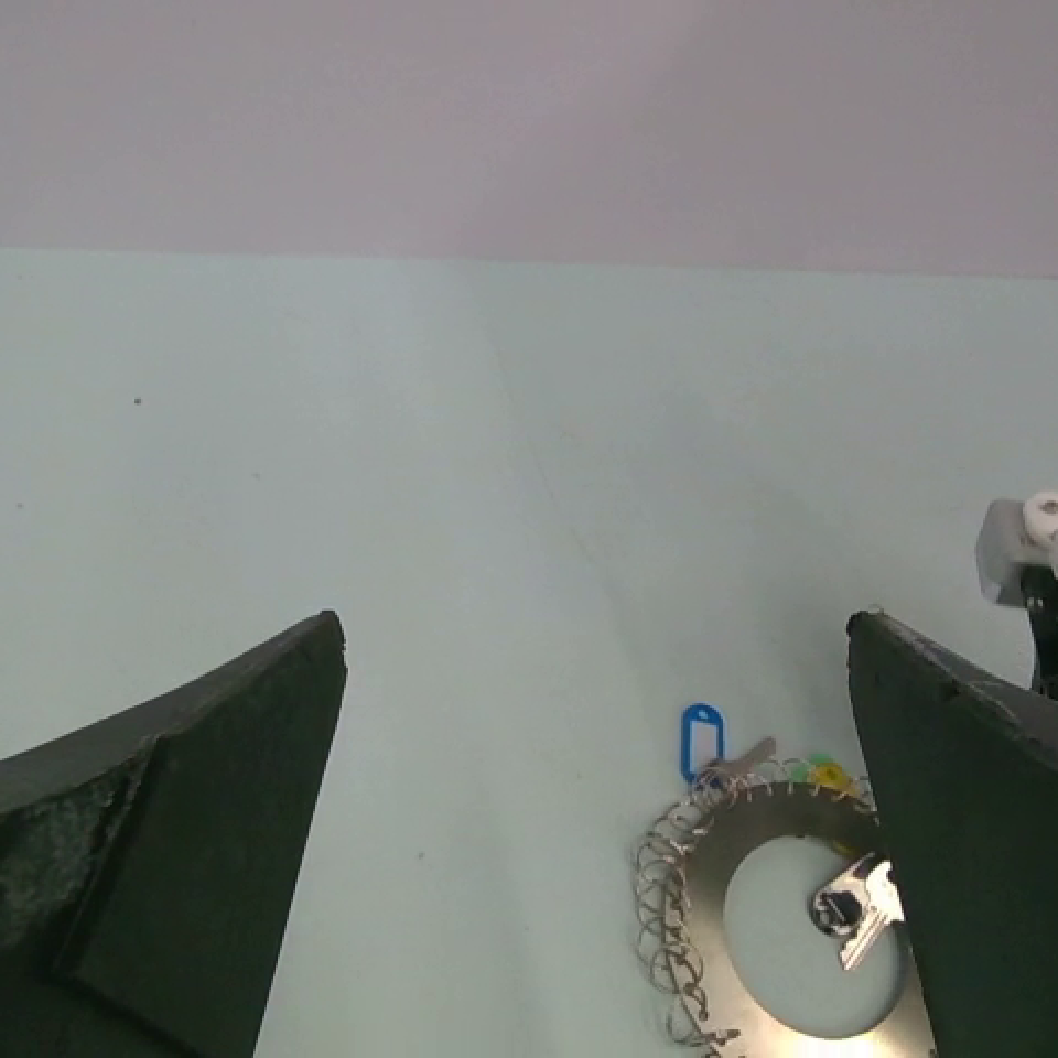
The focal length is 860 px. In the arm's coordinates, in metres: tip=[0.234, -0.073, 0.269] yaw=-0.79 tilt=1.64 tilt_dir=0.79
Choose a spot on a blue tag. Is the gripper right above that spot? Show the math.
Blue tag: pixel (706, 732)
Where the gripper would land: (477, 1026)
Offset right in the picture ~ 0.105 m
Offset up in the picture ~ 0.142 m
Picture right, in the arm's axes = (cos(yaw), sin(yaw)) = (cos(-0.79), sin(-0.79)) = (0.704, -0.710)
Picture up, in the arm's axes = (-sin(yaw), cos(yaw)) = (0.710, 0.704)
Move = offset right * picture right + offset up * picture up = 0.105 * (0.704, -0.710) + 0.142 * (0.710, 0.704) = (0.175, 0.025) m
New position = tip + move = (0.234, -0.073) + (0.175, 0.025) = (0.409, -0.048) m
Length of the move = sqrt(0.175**2 + 0.025**2) = 0.177 m
Lined up (within 0.02 m)? 0.177 >= 0.02, so no
